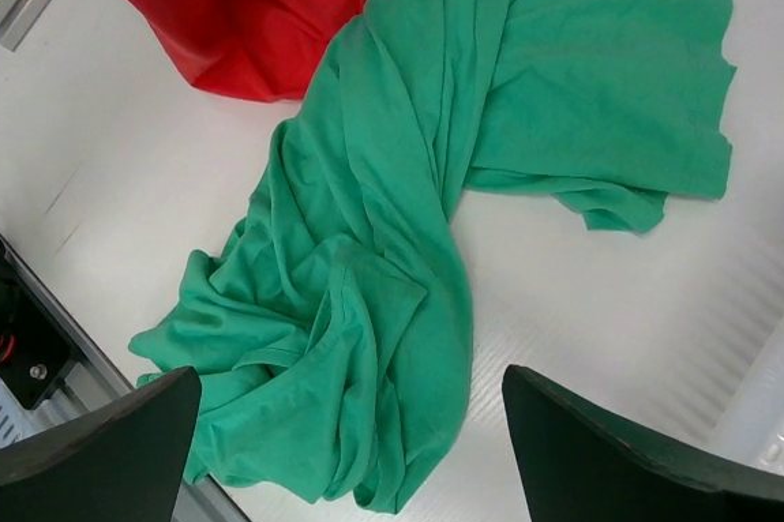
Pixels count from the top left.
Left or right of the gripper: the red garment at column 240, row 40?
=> left
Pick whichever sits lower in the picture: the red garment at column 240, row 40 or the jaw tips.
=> the jaw tips
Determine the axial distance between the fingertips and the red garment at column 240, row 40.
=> 14.5 in
